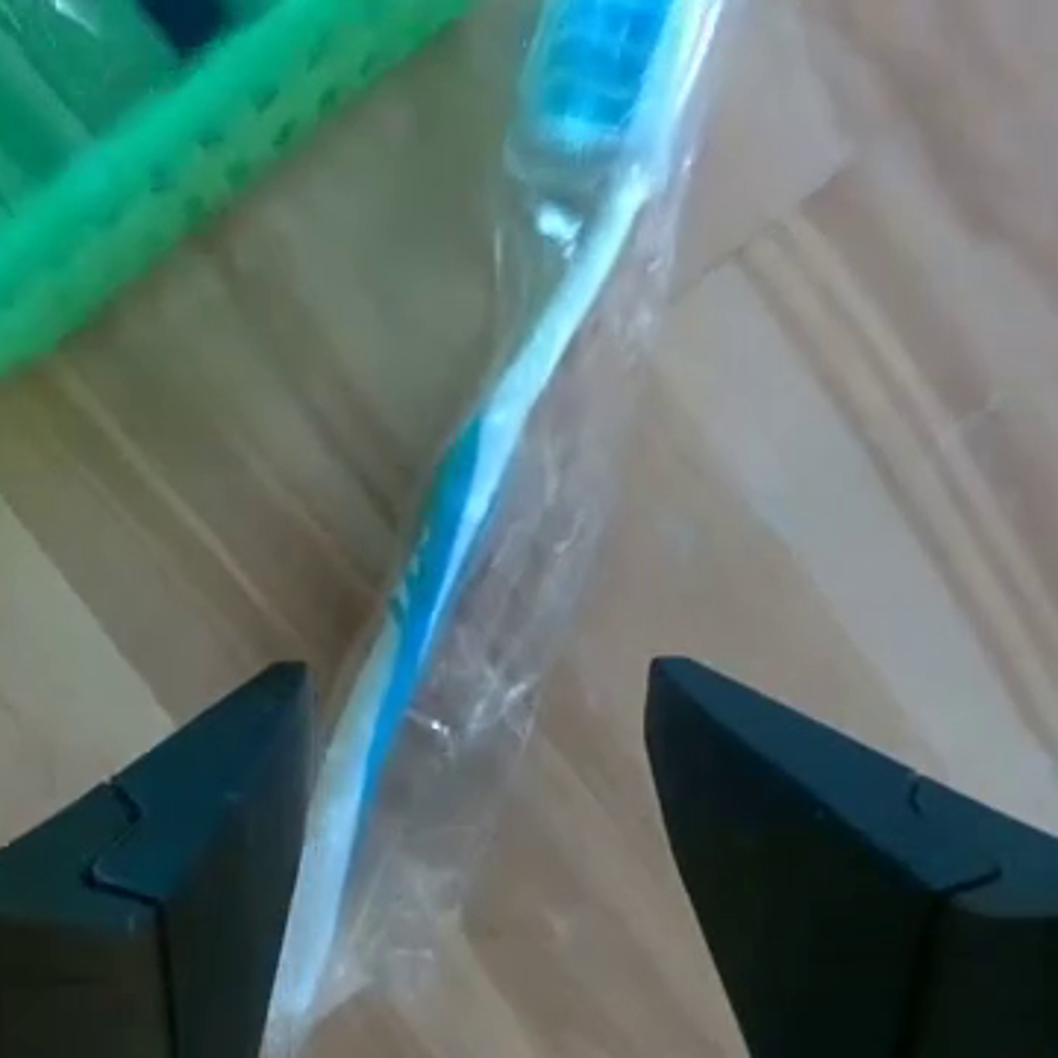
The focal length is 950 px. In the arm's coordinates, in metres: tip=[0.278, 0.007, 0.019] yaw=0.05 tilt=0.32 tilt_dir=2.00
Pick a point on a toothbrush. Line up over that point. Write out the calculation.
Toothbrush: at (615, 57)
Where the gripper would land: (502, 641)
Offset right in the picture ~ 0.015 m
Offset up in the picture ~ 0.079 m
Picture right, in the arm's axes = (cos(yaw), sin(yaw)) = (cos(0.05), sin(0.05)) = (0.999, 0.050)
Picture up, in the arm's axes = (-sin(yaw), cos(yaw)) = (-0.050, 0.999)
Move = offset right * picture right + offset up * picture up = 0.015 * (0.999, 0.050) + 0.079 * (-0.050, 0.999) = (0.011, 0.080) m
Target = tip + move = (0.278, 0.007) + (0.011, 0.080) = (0.289, 0.087) m
Distance to move = sqrt(0.011**2 + 0.080**2) = 0.081 m
Lined up before the move (within 0.02 m)? 0.081 >= 0.02, so no
